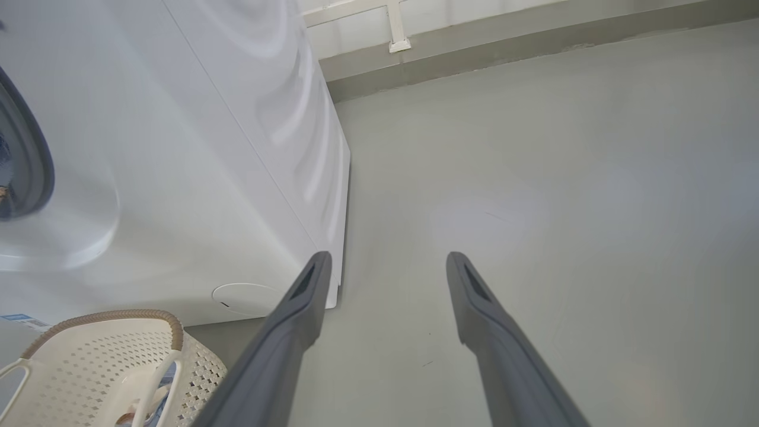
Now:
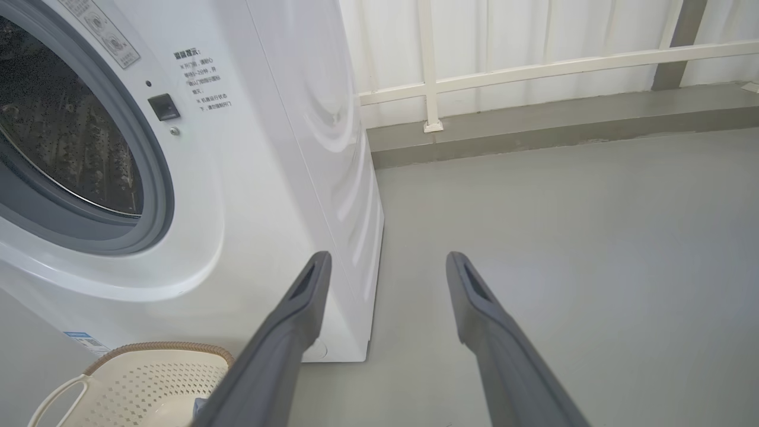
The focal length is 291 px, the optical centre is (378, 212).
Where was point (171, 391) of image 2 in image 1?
[132, 363]
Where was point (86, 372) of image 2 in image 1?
[24, 356]
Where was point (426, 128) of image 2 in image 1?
[391, 47]
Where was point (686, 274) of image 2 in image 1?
[681, 179]
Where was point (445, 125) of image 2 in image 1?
[413, 42]
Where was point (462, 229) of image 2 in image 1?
[437, 157]
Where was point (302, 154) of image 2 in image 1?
[189, 51]
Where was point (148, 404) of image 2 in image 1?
[110, 379]
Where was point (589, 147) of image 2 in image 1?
[574, 54]
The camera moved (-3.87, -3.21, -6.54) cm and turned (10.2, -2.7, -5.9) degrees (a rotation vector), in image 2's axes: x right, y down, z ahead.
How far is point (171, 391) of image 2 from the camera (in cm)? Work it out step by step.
Same point in image 1: (132, 363)
Lens distortion: too large to triangulate
Depth by eye ≈ 46.5 cm
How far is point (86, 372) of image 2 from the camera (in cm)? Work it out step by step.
Same point in image 1: (24, 356)
Lens distortion: too large to triangulate
Depth by eye ≈ 38.6 cm
